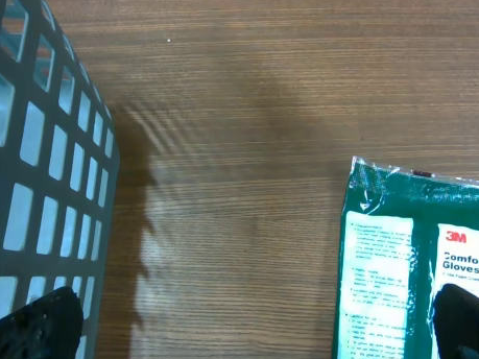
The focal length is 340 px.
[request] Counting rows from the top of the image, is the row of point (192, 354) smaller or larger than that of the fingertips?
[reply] The row number is larger for point (192, 354).
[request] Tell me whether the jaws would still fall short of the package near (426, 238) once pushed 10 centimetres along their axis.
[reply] yes
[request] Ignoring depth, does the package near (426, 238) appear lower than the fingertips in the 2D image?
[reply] No.
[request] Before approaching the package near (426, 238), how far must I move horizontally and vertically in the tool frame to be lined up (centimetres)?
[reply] It's 12.9 centimetres to the right and 7.9 centimetres down in the gripper's frame.
